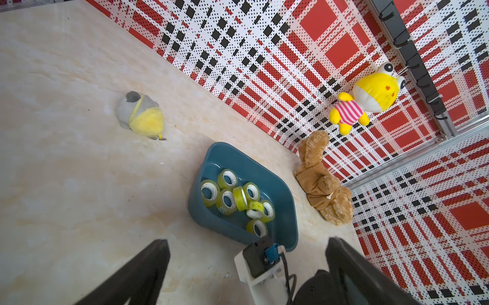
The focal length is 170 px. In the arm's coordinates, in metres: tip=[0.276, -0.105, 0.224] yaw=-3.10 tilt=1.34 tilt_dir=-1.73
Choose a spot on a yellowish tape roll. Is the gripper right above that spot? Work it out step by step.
Yellowish tape roll: pixel (226, 210)
Going straight down, the gripper lands at: (136, 298)
Gap right in the picture ≈ 0.109 m
Gap up in the picture ≈ 0.139 m
Picture right, in the arm's axes = (cos(yaw), sin(yaw)) = (cos(-3.10), sin(-3.10)) = (-0.999, -0.042)
Picture up, in the arm's axes = (-sin(yaw), cos(yaw)) = (0.042, -0.999)
Move = gap right · picture right + gap up · picture up = 0.109 · (-0.999, -0.042) + 0.139 · (0.042, -0.999) = (-0.103, -0.143) m
New position = tip + move = (0.276, -0.105) + (-0.103, -0.143) = (0.173, -0.248) m
Length of the move = √((-0.103)² + (-0.143)²) = 0.176 m
Lined up (within 0.02 m)? 0.176 ≥ 0.02, so no
